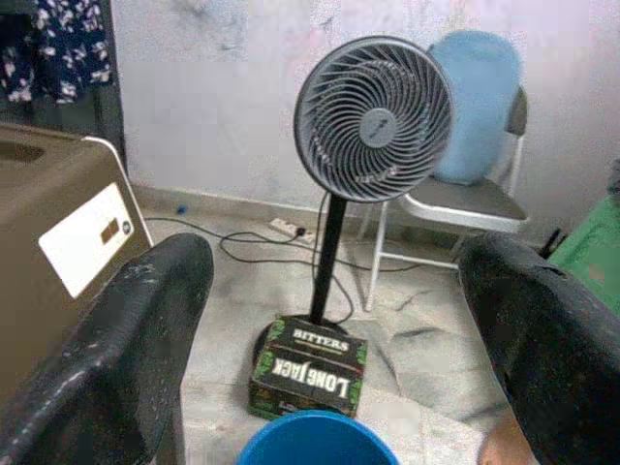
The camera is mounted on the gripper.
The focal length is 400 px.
Are the camera and the spot at (568, 314) separated by more than 8 centimetres? (yes/no) Answer: No
Which has the lower depth value, the spot at (529, 390) or the spot at (211, 442)? Use a full sentence. Answer: Between the spot at (211, 442) and the spot at (529, 390), the nearer to the camera turns out to be the spot at (529, 390).
The spot at (508, 291) or the spot at (181, 449), farther from camera? Use a full sentence. Answer: Comparing the spot at (181, 449) and the spot at (508, 291), the more distant object is the spot at (181, 449).
